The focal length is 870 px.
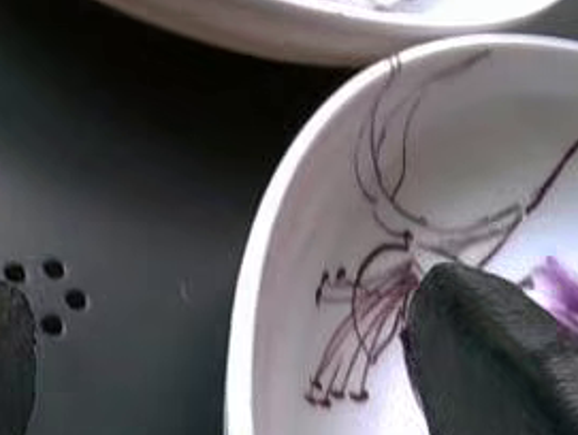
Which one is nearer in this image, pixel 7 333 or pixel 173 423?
pixel 7 333

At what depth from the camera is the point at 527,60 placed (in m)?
0.19

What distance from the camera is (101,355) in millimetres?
151

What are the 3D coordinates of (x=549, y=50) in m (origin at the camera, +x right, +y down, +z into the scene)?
(0.053, -0.034, 0.190)

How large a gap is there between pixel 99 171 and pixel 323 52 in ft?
0.17

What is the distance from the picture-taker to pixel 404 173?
6.92 inches

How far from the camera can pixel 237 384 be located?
3.98 inches

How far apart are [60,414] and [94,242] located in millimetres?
37

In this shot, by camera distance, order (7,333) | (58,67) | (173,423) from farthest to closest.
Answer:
(58,67)
(173,423)
(7,333)

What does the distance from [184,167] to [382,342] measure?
54 mm

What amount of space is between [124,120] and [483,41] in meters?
0.07

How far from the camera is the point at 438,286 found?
0.10 meters

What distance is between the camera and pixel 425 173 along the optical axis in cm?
18.1

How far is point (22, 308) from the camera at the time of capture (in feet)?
0.34

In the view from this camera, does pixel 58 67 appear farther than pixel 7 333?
Yes

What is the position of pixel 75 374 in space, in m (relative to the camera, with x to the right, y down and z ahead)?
(-0.037, 0.027, 0.146)

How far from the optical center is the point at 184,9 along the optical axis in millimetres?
173

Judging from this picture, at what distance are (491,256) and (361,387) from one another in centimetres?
4.8

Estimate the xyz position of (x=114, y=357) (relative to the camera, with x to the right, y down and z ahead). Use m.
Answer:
(-0.031, 0.025, 0.151)

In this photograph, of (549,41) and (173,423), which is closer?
(173,423)

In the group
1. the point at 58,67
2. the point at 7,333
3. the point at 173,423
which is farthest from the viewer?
the point at 58,67

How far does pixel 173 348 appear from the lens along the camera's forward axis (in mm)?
156

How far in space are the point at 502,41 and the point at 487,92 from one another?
1.1 cm
